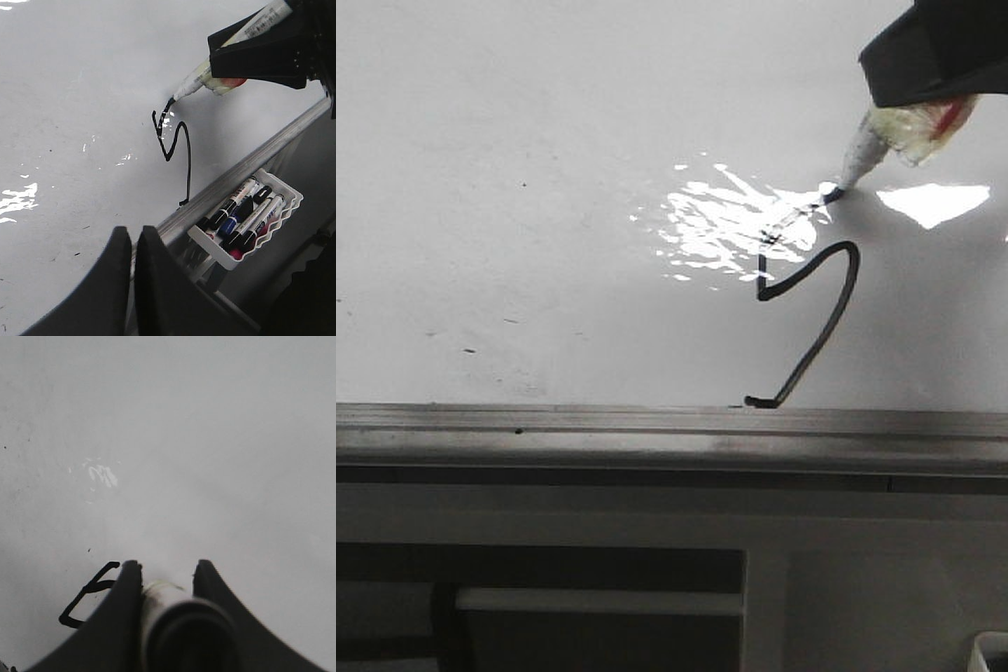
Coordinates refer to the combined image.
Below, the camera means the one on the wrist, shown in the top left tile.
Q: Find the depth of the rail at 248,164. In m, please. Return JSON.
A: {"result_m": 0.380}
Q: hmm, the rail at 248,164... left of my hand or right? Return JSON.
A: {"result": "right"}
